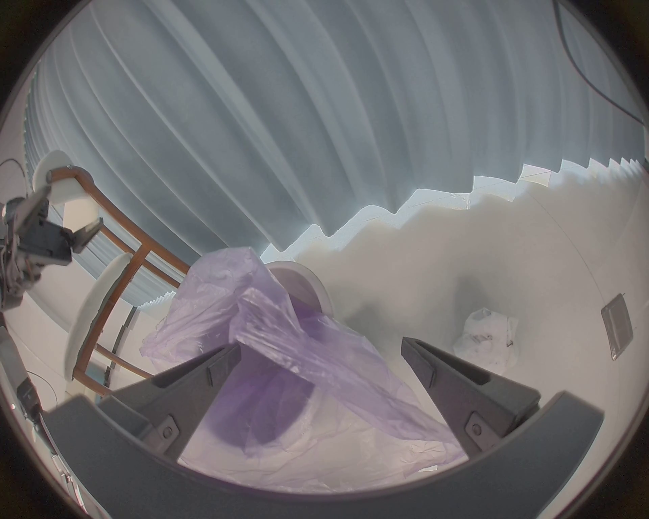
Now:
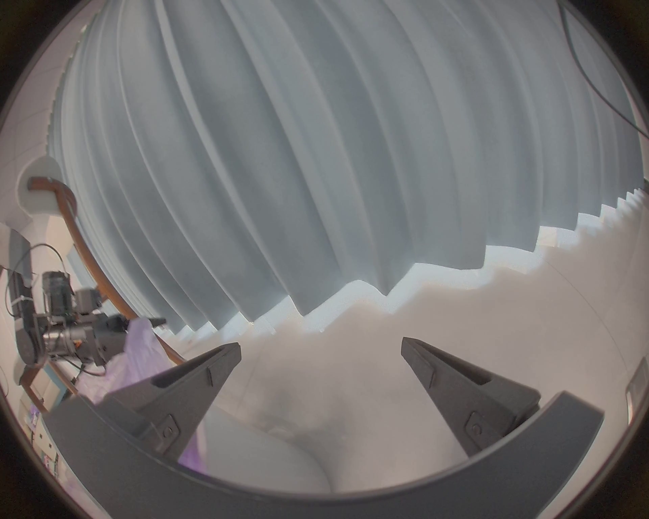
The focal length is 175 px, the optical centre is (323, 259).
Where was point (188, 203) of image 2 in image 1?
[218, 154]
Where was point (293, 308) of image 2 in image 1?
[315, 235]
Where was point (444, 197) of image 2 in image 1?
[438, 134]
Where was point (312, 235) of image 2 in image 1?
[332, 168]
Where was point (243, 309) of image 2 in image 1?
[275, 240]
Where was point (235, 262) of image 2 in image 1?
[265, 199]
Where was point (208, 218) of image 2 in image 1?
[238, 164]
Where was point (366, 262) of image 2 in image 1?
[377, 188]
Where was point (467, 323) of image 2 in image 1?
[459, 232]
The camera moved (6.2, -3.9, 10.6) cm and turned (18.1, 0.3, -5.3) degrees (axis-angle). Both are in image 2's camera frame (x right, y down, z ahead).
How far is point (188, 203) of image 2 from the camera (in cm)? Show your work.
Same point in image 1: (218, 154)
Lens distortion: too large to triangulate
Estimated depth ≈ 34.8 cm
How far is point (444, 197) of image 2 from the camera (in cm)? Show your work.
Same point in image 1: (438, 134)
Lens distortion: too large to triangulate
Estimated depth ≈ 29.2 cm
